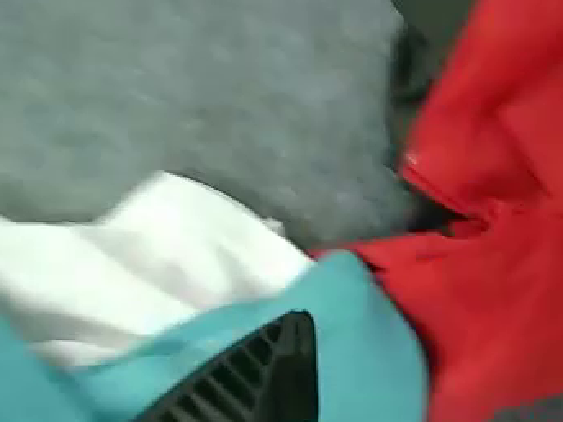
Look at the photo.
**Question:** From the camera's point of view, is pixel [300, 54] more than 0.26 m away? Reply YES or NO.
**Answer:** YES

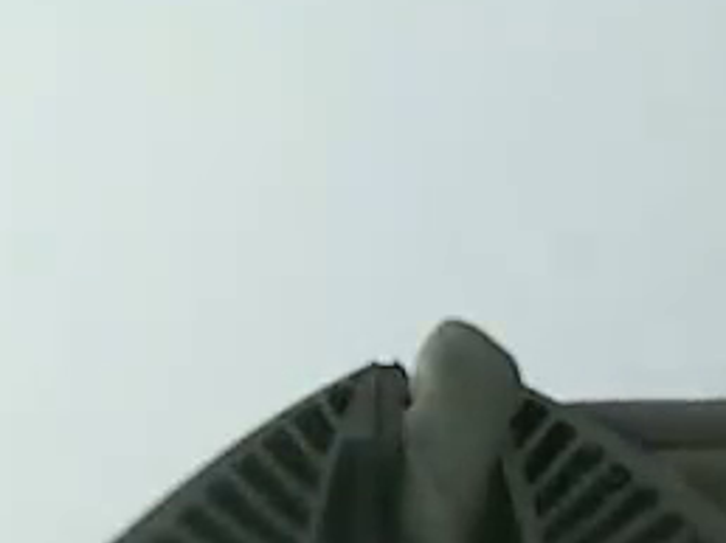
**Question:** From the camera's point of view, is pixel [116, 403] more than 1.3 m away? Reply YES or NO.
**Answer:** NO

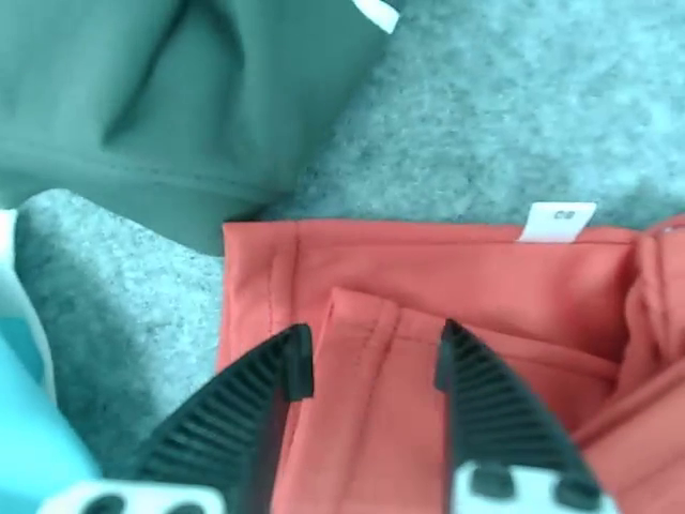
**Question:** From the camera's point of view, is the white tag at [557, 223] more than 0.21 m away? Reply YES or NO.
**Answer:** NO

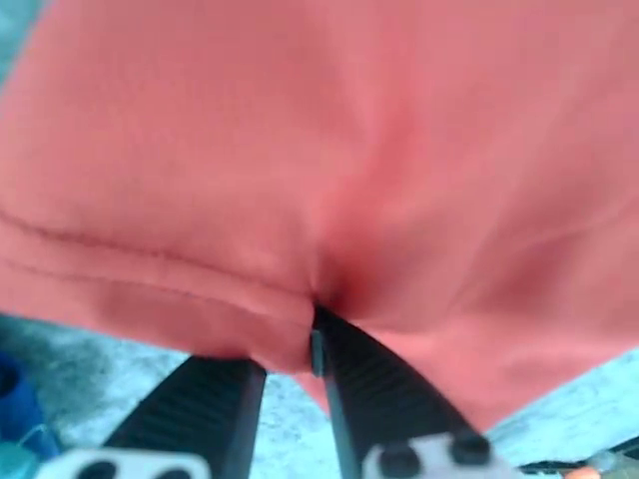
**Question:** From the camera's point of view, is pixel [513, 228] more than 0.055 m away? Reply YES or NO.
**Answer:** YES

